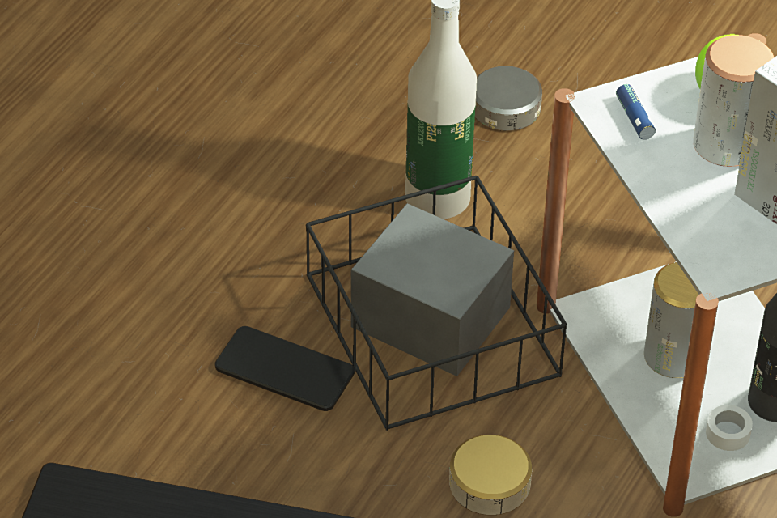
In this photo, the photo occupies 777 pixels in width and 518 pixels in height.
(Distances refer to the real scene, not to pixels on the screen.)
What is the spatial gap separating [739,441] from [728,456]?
2.0 cm

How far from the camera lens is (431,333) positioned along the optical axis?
256.7cm

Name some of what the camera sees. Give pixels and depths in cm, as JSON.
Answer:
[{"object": "can", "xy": [507, 98], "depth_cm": 284.5}]

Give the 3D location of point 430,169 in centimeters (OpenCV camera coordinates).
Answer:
(4.8, -10.1, 269.8)

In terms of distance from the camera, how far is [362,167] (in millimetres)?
2811

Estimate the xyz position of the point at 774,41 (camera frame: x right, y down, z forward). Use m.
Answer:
(0.481, -0.270, 2.972)

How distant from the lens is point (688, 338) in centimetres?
253.6

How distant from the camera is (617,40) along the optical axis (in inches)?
116.94

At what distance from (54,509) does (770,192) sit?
2.608 ft

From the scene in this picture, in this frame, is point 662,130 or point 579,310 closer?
point 662,130

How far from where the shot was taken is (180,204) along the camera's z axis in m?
2.767

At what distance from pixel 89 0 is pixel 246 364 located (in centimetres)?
64.7

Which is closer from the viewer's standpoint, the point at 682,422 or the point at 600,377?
the point at 682,422

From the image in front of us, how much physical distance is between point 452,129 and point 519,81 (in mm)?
239

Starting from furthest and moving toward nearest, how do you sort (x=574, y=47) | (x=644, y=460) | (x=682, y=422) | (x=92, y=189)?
(x=574, y=47)
(x=92, y=189)
(x=644, y=460)
(x=682, y=422)

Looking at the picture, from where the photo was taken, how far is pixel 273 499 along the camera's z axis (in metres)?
2.477

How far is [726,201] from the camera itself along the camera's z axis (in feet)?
7.645

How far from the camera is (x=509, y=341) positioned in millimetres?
2515
